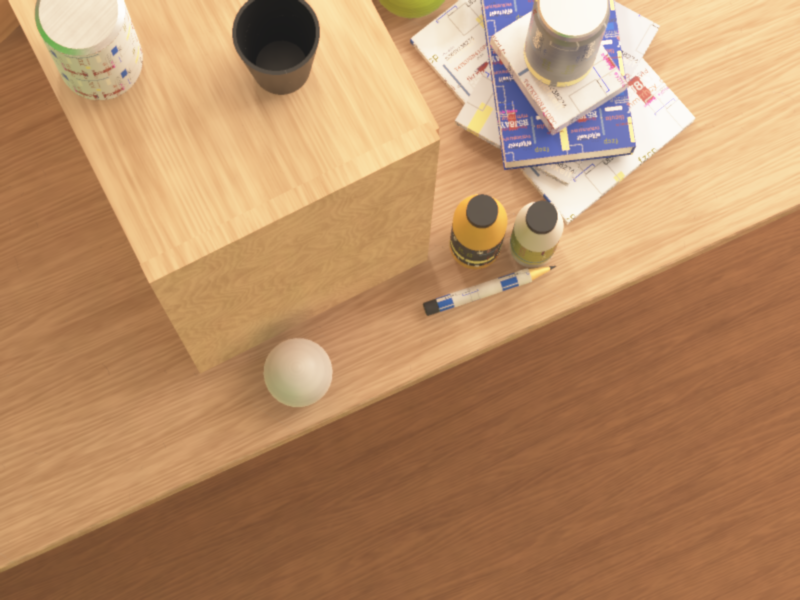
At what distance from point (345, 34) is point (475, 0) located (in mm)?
492

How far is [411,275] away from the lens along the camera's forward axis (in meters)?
2.037

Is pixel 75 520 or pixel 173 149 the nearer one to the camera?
pixel 173 149

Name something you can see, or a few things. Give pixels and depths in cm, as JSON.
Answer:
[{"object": "bottle", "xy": [536, 234], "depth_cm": 193.5}, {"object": "ball", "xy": [298, 372], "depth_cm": 195.1}]

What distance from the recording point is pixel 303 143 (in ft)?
5.234

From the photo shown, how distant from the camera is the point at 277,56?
1604 millimetres

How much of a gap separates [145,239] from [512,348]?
1.254m

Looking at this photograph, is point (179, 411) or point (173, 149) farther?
point (179, 411)

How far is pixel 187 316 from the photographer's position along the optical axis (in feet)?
5.733

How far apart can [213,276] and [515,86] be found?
1.597 ft

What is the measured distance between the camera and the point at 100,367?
6.617 feet

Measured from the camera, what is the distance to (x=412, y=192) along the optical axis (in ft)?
5.658

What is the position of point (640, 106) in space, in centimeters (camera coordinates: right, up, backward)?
(24.2, 19.5, -206.0)

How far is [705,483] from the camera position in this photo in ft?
9.009

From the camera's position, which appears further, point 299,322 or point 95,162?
point 299,322

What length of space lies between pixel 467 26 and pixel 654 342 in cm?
83.1

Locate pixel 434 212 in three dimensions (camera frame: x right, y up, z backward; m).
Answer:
(0.035, 0.088, -2.050)

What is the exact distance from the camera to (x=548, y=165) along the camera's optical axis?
203.5cm
